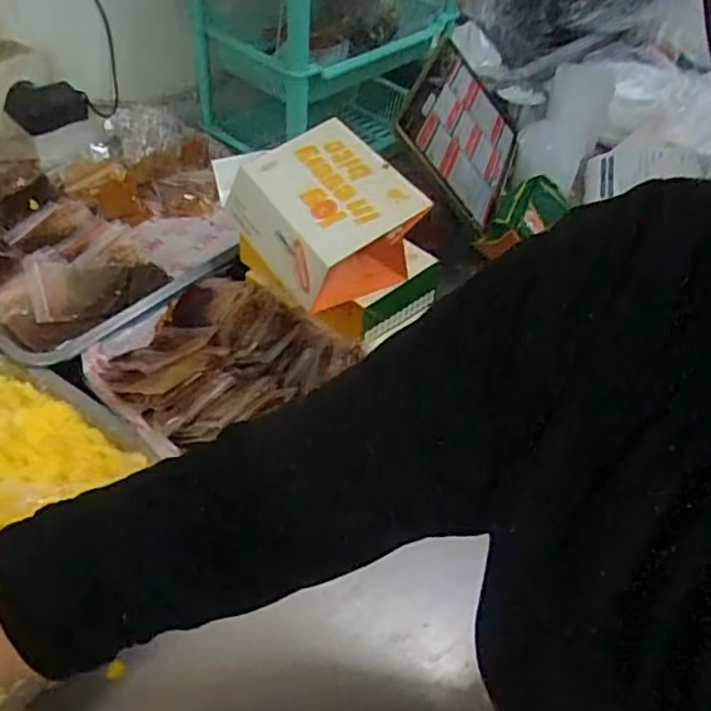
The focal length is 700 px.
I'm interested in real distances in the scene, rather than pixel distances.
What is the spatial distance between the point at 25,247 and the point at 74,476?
320 millimetres

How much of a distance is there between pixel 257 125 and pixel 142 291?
39.8 cm

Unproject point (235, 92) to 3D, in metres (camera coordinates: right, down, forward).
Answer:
(-0.166, -0.366, 0.973)

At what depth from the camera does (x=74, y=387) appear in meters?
0.627

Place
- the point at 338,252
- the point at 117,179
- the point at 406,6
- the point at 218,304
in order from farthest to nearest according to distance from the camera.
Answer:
the point at 406,6
the point at 117,179
the point at 218,304
the point at 338,252

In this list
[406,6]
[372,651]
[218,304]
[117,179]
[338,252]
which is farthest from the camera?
[406,6]

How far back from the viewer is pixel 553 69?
1.102 m

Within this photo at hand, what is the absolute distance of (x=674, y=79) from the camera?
3.762 feet

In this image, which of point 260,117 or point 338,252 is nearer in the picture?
point 338,252

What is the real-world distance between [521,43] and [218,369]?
827 mm

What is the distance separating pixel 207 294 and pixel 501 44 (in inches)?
28.35

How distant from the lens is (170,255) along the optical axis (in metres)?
0.838

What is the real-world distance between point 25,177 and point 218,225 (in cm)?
23.9

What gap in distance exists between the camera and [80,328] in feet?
2.251

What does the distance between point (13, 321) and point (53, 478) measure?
0.183 metres

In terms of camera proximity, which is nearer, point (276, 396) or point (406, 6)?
point (276, 396)

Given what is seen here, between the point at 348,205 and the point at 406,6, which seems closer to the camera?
the point at 348,205

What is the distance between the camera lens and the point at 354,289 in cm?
64.6

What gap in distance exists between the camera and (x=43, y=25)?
0.896m

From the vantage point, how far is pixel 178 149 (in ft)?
2.987

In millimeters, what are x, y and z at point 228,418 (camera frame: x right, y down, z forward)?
(-107, 53, 590)

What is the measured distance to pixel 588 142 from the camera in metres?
1.010

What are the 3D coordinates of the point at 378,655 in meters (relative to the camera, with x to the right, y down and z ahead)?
(0.018, 0.228, 0.532)
